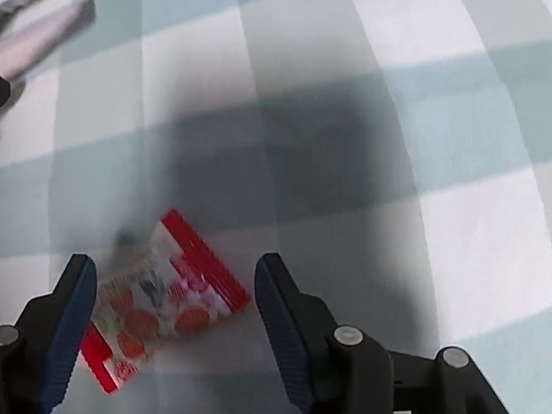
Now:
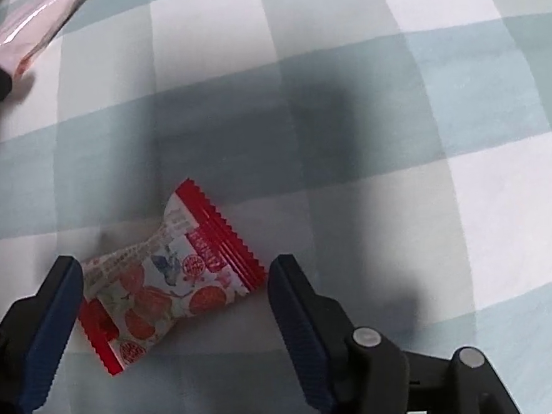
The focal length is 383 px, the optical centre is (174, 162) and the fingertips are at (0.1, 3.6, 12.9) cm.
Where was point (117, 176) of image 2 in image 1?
[108, 202]
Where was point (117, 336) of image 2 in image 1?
[110, 355]
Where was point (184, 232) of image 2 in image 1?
[169, 258]
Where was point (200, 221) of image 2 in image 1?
[184, 247]
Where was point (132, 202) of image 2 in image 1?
[121, 225]
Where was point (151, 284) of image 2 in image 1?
[139, 307]
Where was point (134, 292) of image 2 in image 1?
[124, 315]
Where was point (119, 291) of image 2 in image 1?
[111, 314]
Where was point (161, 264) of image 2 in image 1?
[148, 288]
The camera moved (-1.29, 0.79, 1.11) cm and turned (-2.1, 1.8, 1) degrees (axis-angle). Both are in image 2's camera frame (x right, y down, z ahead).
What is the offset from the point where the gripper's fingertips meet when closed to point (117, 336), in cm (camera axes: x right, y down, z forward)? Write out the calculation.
Same point in image 1: (110, 355)
Lens distortion: too large to triangulate
Depth ≈ 13.6 cm
Right of the camera ≈ -2.2 cm
Down from the camera ≈ 6.7 cm
Offset = (right, down, depth) - fingertips = (-2.2, 6.7, 13.6) - (0.1, 3.6, 12.9) = (-2.3, 3.1, 0.7) cm
If I closed now, would that point be between the fingertips? no
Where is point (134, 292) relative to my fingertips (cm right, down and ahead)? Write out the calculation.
Same point in image 1: (124, 315)
Lens distortion: too large to triangulate
Depth ≈ 13.8 cm
Right of the camera ≈ -1.5 cm
Down from the camera ≈ 4.9 cm
Offset = (right, down, depth) - fingertips = (-1.5, 4.9, 13.8) - (0.1, 3.6, 12.9) = (-1.6, 1.3, 0.9) cm
If I closed now, would that point be between the fingertips? maybe
